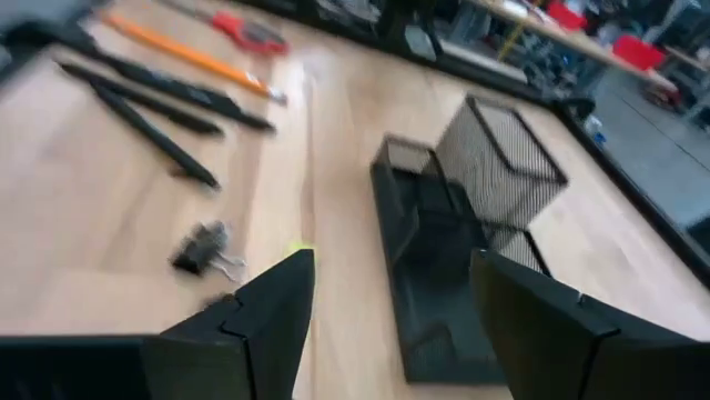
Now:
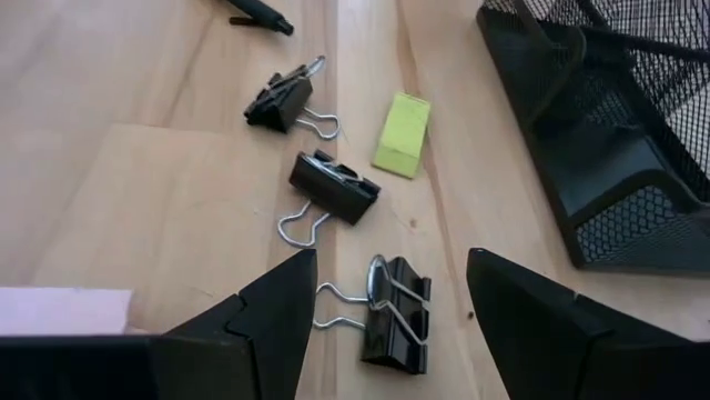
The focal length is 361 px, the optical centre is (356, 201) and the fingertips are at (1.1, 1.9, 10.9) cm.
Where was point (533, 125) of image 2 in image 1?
[393, 268]
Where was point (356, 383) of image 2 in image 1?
out of view
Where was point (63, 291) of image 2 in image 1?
out of view
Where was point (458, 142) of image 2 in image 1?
[337, 282]
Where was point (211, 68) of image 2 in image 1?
[149, 216]
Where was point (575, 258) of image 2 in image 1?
[408, 374]
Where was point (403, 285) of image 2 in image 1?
out of view
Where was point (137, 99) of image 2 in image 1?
[84, 244]
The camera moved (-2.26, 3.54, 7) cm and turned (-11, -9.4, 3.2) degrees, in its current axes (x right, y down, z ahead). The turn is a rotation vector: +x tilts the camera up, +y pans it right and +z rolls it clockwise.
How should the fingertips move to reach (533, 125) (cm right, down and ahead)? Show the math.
Match in image 1: (393, 268)
Lens distortion: small
With the camera's turn undone = (393, 268) rotated by (11, 9.4, -3.2) degrees = (455, 195)
Disparity in x = 455 - 533 = -78 px
Pixels from centre = 455 - 356 = 99 px
Depth = (focal length * move right - pixels from centre * move ahead) / disparity = (361 * (-2.26) - 99 * 7) / (-78) = (-815.86 - 693) / (-78) = -1508.86 / (-78) = 19.3 cm
Right of the camera = (x - centre x) * depth / focal length = (533 - 356) * 19.3 / 361 = 9.5 cm
Down from the camera = (y - centre y) * depth / focal length = (125 - 201) * 19.3 / 361 = -4.1 cm
From the fingertips = (right, down, depth) - fingertips = (9.5, -4.1, 19.3) - (1.1, 1.9, 10.9) = (8.4, -6.0, 8.4) cm
Would the fingertips close on that exact spot? no
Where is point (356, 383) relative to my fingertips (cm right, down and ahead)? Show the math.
Match in image 1: out of view, so can't triangulate
Depth: about 11.2 cm
Right of the camera = (x - centre x) * depth / focal length = (356 - 356) * 11.2 / 361 = 0.0 cm
Down from the camera = (y - centre y) * depth / focal length = (383 - 201) * 11.2 / 361 = 5.6 cm
From the fingertips = (right, down, depth) - fingertips = (0.0, 5.6, 11.2) - (1.1, 1.9, 10.9) = (-1.1, 3.7, 0.3) cm
Would the fingertips close on that exact spot? no
